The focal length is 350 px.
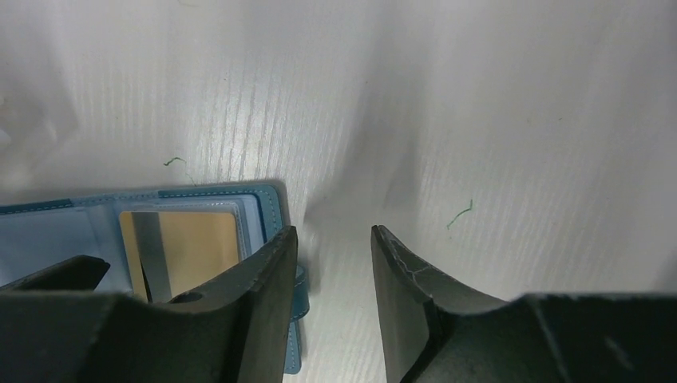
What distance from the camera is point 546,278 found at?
0.540 ft

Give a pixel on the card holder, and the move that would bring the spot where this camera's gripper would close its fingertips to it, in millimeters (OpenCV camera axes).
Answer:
(267, 209), offset (-30, -9, 7)

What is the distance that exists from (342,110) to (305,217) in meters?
0.053

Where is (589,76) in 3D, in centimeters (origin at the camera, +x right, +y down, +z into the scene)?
(10.3, -4.7, 13.9)

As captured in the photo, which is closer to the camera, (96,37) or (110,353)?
(110,353)

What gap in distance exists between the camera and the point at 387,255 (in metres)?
0.106

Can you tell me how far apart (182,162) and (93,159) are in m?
0.044

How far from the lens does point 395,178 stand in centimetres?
15.6

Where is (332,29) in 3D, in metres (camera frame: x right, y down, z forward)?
(-0.002, -0.067, 0.141)

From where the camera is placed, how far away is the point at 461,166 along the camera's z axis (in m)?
0.153

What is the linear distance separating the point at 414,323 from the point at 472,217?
0.106 m

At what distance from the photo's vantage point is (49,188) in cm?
17.0

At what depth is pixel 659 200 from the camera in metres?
0.151

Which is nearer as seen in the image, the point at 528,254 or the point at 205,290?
the point at 205,290

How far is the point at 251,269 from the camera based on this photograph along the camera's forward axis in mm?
94

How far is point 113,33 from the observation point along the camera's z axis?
0.147m

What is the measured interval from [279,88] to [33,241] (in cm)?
13.7

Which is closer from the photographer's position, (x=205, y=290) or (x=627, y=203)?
(x=205, y=290)
